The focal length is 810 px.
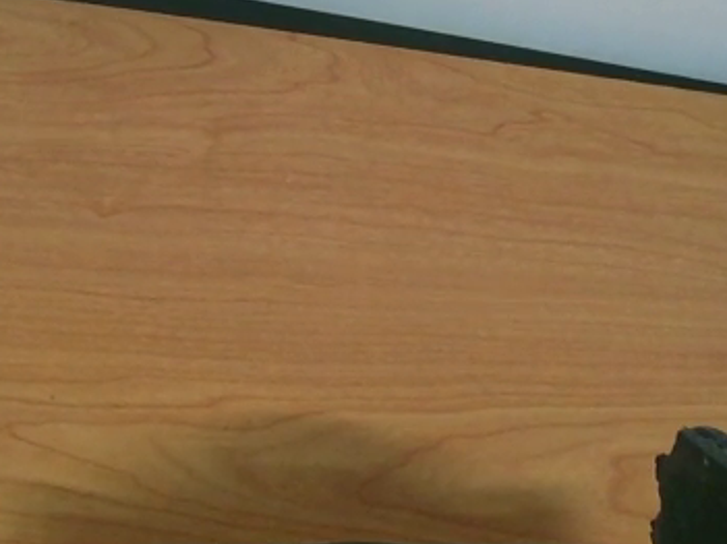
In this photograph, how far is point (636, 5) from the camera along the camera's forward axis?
398 millimetres

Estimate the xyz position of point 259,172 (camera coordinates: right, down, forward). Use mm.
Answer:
(-47, -45, 358)

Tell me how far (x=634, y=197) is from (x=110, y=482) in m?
0.272

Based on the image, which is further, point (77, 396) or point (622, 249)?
point (622, 249)

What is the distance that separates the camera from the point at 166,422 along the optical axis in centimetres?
31.6

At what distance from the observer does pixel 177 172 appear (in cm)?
34.8

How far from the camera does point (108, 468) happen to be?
1.002 ft

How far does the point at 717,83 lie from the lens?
460 mm

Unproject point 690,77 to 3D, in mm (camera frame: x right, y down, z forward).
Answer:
(177, -107, 456)

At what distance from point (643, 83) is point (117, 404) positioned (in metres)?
0.305

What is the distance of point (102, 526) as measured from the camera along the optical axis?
29.9 cm

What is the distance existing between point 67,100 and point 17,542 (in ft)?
0.601

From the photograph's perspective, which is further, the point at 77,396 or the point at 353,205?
the point at 353,205

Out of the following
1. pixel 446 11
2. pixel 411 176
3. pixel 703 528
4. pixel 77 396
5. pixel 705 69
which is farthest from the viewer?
pixel 705 69

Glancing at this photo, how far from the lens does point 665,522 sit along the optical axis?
0.101 meters

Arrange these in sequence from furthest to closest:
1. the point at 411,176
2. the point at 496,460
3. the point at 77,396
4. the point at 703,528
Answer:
the point at 411,176 > the point at 496,460 > the point at 77,396 > the point at 703,528

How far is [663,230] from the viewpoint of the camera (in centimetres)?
40.3

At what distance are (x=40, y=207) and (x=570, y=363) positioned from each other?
23.7cm

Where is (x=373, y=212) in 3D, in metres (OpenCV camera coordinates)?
(0.004, -0.027, 0.367)

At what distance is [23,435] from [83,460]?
0.025 metres

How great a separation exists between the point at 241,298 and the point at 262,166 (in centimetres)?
6.2

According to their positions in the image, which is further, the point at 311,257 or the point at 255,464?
the point at 311,257

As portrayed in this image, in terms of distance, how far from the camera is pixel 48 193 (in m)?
0.330
